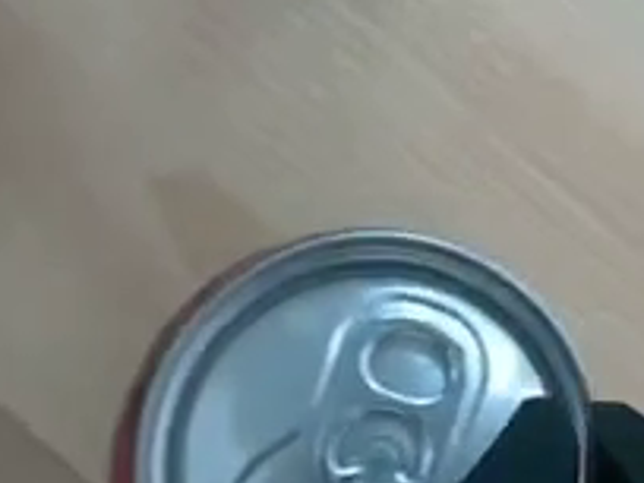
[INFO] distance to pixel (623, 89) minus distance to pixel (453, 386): 14.4 cm
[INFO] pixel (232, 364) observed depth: 12.2 cm
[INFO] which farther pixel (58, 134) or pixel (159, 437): Pixel (58, 134)
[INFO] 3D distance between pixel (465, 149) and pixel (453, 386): 14.6 cm
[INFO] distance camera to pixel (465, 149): 26.0 cm
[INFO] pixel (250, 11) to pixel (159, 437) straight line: 17.1 cm
